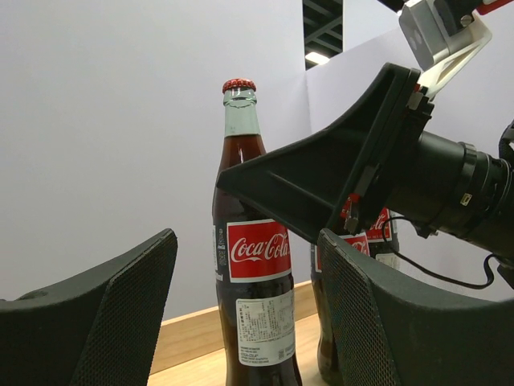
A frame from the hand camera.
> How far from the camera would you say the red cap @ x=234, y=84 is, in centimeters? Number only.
25.4
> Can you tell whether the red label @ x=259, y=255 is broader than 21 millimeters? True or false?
true
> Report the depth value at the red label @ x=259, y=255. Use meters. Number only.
0.232
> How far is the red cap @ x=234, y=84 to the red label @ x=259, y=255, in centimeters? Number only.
13.7
